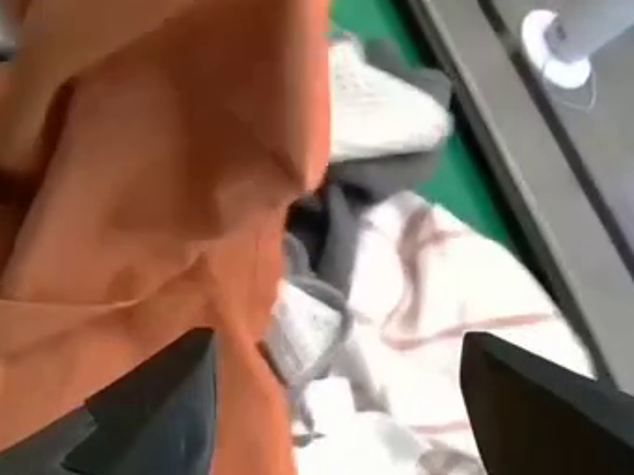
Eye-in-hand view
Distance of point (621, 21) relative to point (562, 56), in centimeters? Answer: 20.7 centimetres
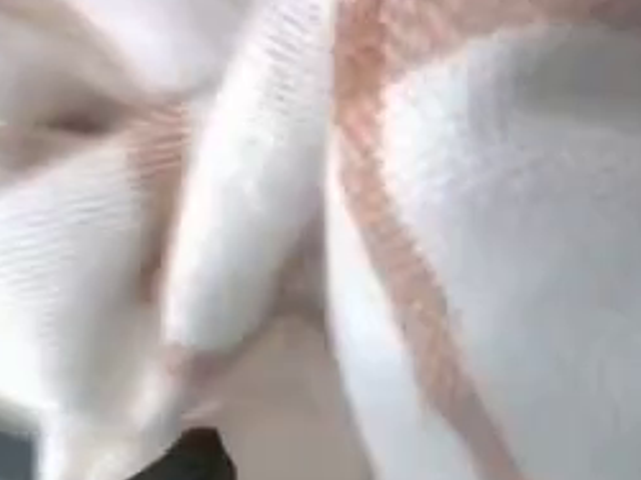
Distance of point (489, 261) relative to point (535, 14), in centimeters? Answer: 3.2 centimetres
